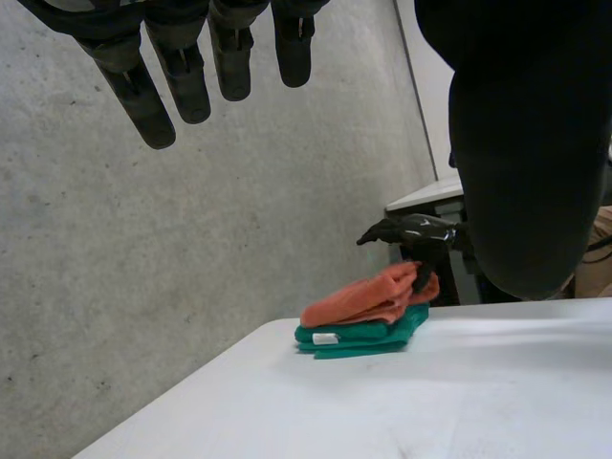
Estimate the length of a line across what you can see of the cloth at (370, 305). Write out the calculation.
Physical size ≈ 7.2 cm
Edges: (360, 281), (377, 320)
Apparent size = √((377 − 360)² + (320 − 281)²) = 43 px
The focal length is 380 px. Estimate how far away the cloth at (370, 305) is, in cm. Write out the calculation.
Depth = focal length × physical size / apparent size = 380 × 7.2 / 43 = 63.6 cm
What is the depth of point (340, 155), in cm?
152.1
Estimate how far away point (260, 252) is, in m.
1.022
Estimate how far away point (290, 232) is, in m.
1.146
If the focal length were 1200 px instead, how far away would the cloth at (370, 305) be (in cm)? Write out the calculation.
Depth = focal length × physical size / apparent size = 1200 × 7.2 / 43 = 200.9 cm
